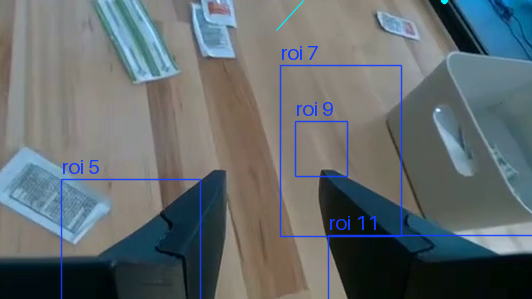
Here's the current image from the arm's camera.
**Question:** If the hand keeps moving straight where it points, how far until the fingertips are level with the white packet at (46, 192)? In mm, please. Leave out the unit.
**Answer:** 74

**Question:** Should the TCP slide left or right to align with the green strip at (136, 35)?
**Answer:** left

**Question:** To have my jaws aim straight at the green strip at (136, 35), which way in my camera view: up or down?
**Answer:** up

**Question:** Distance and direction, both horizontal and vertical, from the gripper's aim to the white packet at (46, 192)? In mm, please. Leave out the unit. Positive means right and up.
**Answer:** (-129, -51)

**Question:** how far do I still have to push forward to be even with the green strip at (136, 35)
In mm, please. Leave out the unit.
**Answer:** 185

